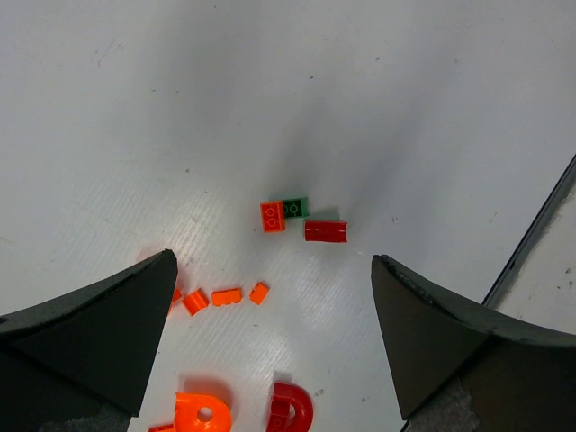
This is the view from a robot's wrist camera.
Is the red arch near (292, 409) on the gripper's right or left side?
right
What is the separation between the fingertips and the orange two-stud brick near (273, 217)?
~13.3 centimetres
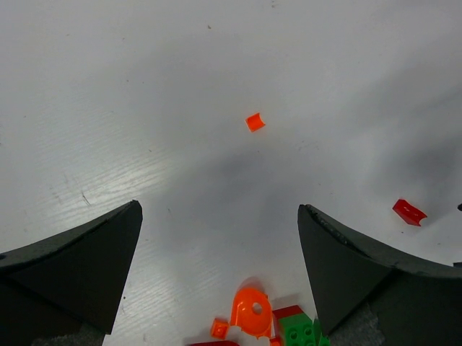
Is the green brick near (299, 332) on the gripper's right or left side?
right
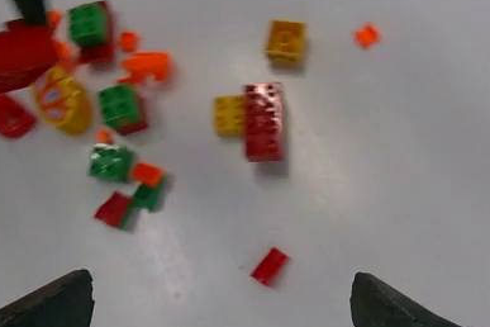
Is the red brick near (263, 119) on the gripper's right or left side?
right
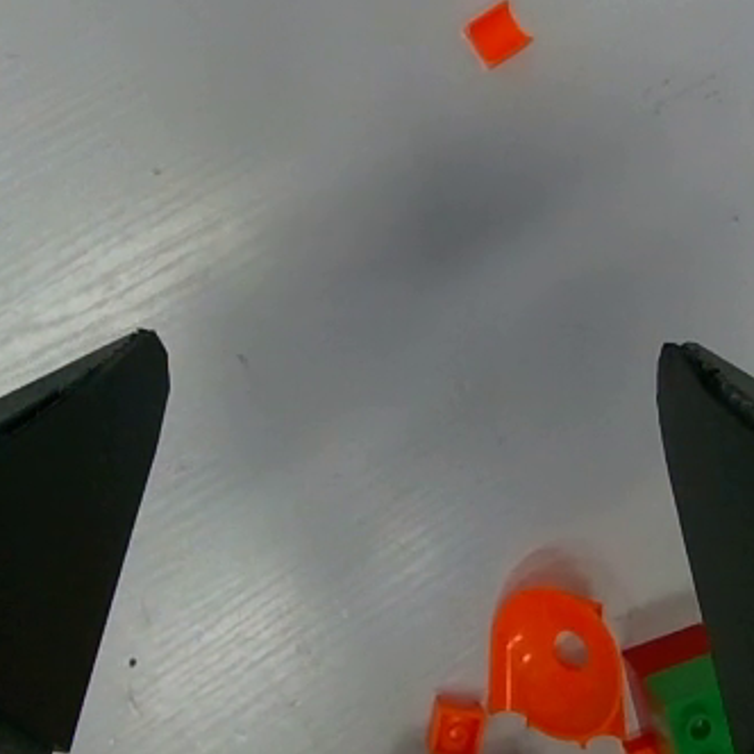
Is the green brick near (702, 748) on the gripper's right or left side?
right
